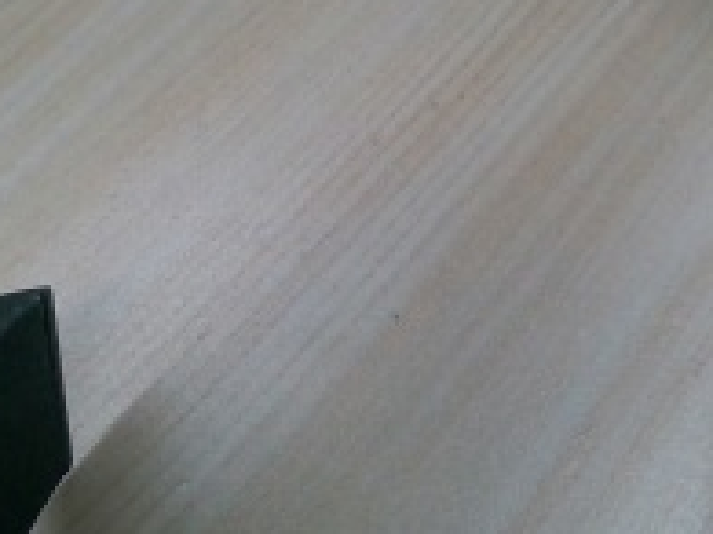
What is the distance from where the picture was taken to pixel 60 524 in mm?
100

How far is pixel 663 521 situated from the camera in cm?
9.6

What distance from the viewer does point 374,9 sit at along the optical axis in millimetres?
135

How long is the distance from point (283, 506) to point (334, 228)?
0.040 metres

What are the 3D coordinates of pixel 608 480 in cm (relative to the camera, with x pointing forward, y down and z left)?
(9.9, 2.7, -3.2)

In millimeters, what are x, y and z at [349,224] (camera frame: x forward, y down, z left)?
(117, -6, 1)

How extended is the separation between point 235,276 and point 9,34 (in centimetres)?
6.2

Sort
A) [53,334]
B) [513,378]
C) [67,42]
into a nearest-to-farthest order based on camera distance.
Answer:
[53,334] < [513,378] < [67,42]

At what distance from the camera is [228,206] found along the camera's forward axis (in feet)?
0.390

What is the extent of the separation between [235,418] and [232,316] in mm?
15

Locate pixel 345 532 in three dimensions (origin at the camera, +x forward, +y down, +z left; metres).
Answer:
(0.098, 0.033, 0.001)

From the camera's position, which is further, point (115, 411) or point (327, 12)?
point (327, 12)

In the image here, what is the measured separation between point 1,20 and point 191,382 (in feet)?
0.248

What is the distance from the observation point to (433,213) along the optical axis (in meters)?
0.117

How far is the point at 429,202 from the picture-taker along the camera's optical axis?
118 millimetres

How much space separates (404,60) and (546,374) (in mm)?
57

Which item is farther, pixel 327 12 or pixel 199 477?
pixel 327 12

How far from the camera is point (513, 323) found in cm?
10.9

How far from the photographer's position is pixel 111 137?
125 mm

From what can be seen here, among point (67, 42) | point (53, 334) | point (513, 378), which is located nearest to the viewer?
point (53, 334)

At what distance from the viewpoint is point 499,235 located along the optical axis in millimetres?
115

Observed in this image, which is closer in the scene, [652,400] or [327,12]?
[652,400]

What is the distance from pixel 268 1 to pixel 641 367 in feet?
0.280
